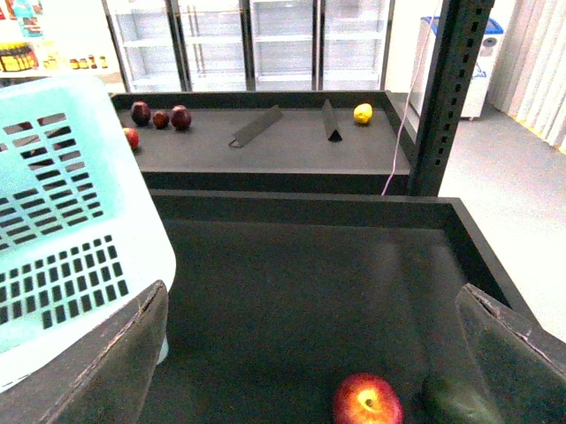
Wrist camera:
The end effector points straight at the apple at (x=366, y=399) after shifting 8.8 centimeters to the right and 31.6 centimeters down.
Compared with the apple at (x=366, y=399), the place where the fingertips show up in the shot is higher.
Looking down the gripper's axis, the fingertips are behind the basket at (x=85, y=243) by 29.0 centimeters.
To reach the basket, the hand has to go left.
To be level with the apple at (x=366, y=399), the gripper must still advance 16.8 centimeters.
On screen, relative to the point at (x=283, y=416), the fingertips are higher.
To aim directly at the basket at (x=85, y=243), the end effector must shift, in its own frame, down.
